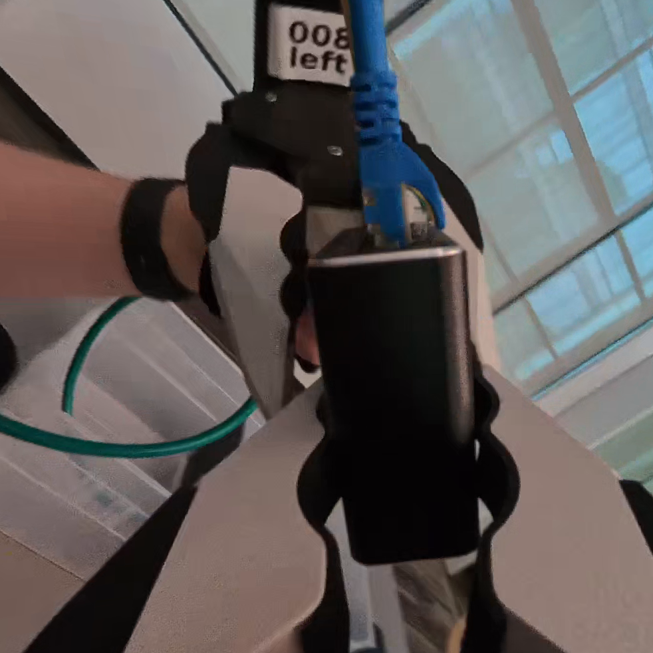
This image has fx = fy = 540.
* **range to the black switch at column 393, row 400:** 10 cm
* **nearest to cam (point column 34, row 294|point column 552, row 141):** Point column 34, row 294
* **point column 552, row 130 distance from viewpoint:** 292 cm
